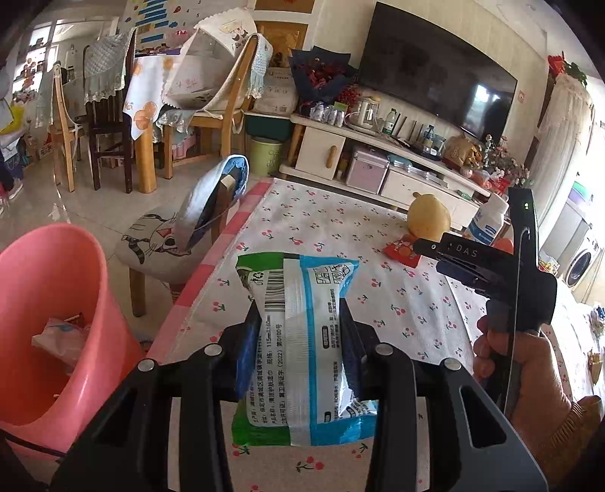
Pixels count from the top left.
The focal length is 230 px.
Question: Tell me how far into the scene the spot at pixel 363,311 sits, measured from the camera.
A) 5.6 inches
B) 8.8 inches
Answer: B

Question: Estimate the true distance between the spot at pixel 233,371 and the spot at pixel 363,311.
A) 7.0 inches
B) 19.8 inches
C) 11.8 inches
Answer: A

Question: Give me the depth of the spot at pixel 233,371.
A) 4.1 inches
B) 6.3 inches
C) 9.5 inches
D) 2.7 inches
Answer: D

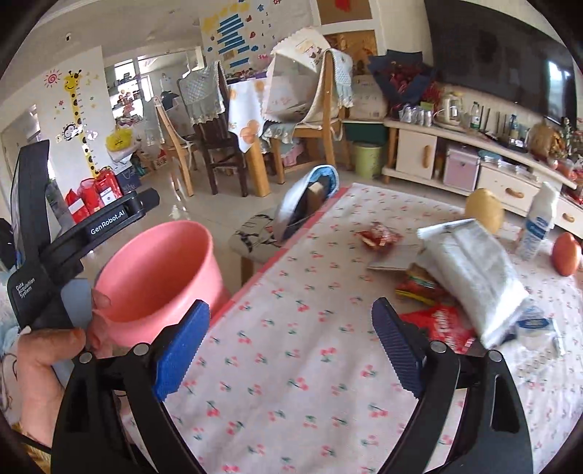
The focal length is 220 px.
Question: Tell me how far into the scene the spot at pixel 121,190 sits, measured from the camera.
A) 56.6 inches
B) 90.4 inches
C) 230.8 inches
D) 144.5 inches
Answer: B

Question: Estimate the true distance between the spot at pixel 261,378 and the spot at pixel 231,171.
A) 43.9 inches
B) 14.2 inches
C) 77.2 inches
D) 25.0 inches
Answer: C

Question: Give me the depth of the spot at pixel 231,171.
A) 140.4 inches
B) 75.3 inches
C) 261.5 inches
Answer: B

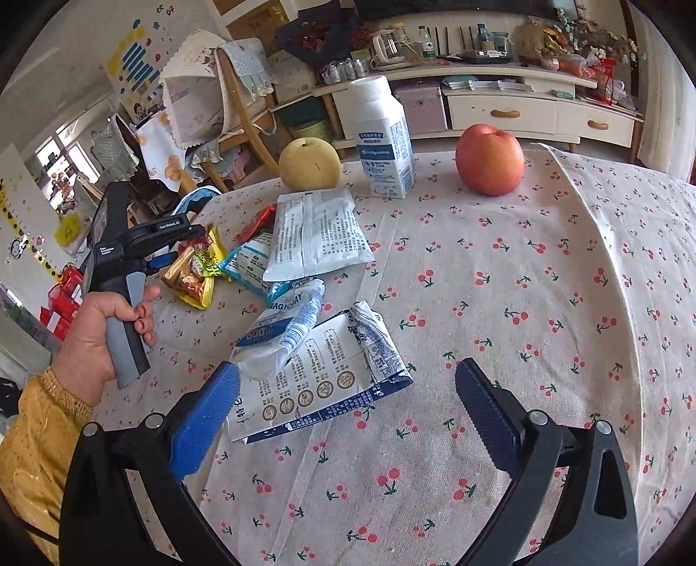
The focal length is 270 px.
Question: Tell me how far into the scene the spot at pixel 281,88 sits, measured from the camera.
A) 21.9 inches
B) 47.1 inches
Answer: B

Question: Estimate the true distance between the spot at pixel 235,223 and the spot at pixel 281,88.
A) 33.9 inches
B) 21.6 inches
C) 13.8 inches
D) 53.2 inches
Answer: D

Question: Give me the depth of the spot at pixel 503,416.
A) 2.6 inches
B) 1.3 inches
Answer: A

